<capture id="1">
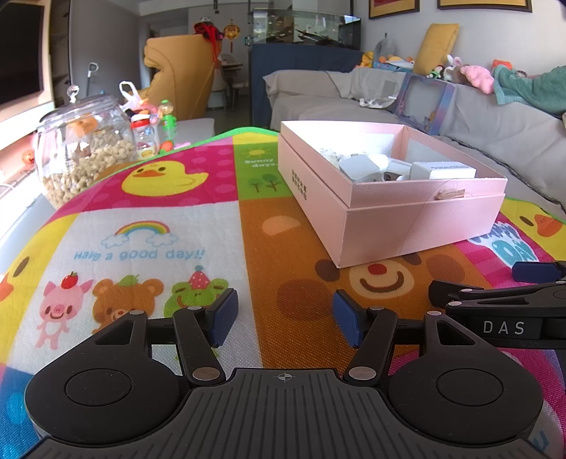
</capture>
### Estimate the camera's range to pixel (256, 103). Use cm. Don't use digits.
two hundred seven centimetres

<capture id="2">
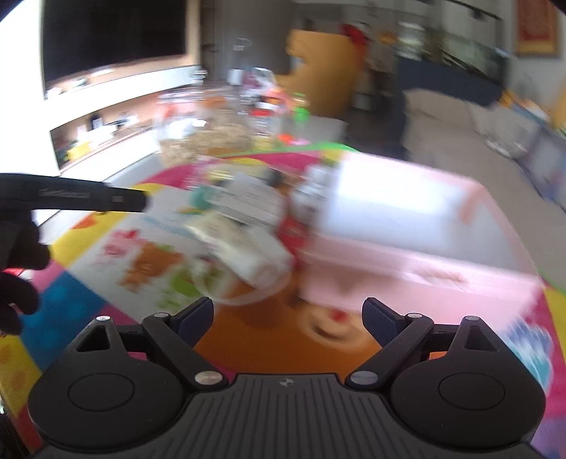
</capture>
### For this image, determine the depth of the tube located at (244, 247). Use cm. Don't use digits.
twenty-seven centimetres

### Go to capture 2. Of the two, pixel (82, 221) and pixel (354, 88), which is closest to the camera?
pixel (82, 221)

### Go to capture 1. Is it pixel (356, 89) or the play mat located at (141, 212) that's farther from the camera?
pixel (356, 89)

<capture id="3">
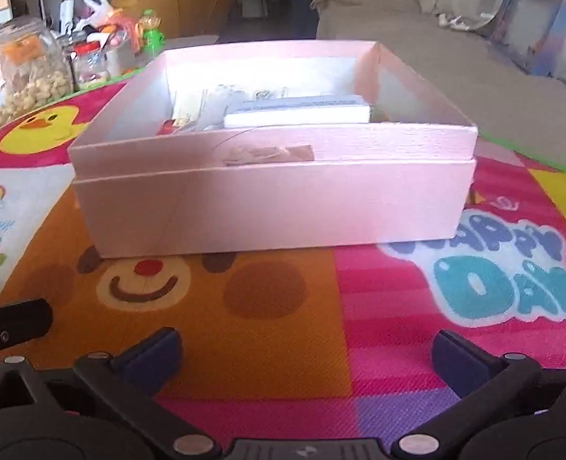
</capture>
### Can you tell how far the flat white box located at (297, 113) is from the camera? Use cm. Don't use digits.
seventeen centimetres

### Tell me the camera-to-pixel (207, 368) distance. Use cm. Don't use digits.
fifteen centimetres

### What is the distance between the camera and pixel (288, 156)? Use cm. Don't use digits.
seventeen centimetres

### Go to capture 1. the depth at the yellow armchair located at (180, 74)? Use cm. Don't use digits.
one hundred fifty-five centimetres

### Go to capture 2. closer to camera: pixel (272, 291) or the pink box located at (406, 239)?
pixel (272, 291)

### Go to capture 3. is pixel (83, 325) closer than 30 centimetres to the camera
yes

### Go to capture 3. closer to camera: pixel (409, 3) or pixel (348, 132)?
pixel (348, 132)

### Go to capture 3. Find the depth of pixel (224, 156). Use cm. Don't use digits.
seventeen centimetres

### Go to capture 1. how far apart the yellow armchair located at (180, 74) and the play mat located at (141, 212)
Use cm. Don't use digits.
one hundred eighty-one centimetres

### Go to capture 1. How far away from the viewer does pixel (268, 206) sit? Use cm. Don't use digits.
twenty-seven centimetres

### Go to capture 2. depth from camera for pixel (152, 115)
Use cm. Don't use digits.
two hundred twenty-one centimetres

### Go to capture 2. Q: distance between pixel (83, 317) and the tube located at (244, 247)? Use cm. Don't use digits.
eighteen centimetres

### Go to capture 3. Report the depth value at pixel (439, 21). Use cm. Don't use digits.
one hundred twenty-three centimetres

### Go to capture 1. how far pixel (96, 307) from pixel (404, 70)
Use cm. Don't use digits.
one hundred seventy-eight centimetres

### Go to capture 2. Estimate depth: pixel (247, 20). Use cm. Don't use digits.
two hundred sixty-nine centimetres

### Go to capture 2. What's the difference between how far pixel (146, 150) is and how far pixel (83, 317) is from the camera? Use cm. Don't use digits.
one hundred eighty-three centimetres

